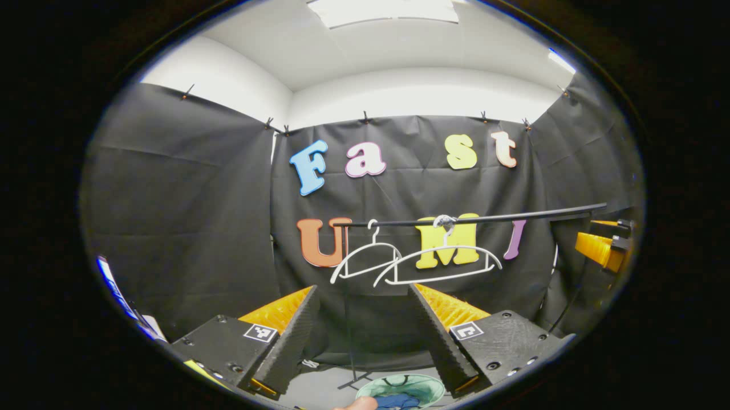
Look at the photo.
deeper object, the spot at (263,102) vs the spot at (222,265):
the spot at (263,102)
the spot at (262,274) camera depth:
30 inches
depth at the spot at (247,115):
31 inches
depth at the spot at (493,105):
58 inches
deeper object, the spot at (370,87) vs the spot at (424,226):
the spot at (370,87)
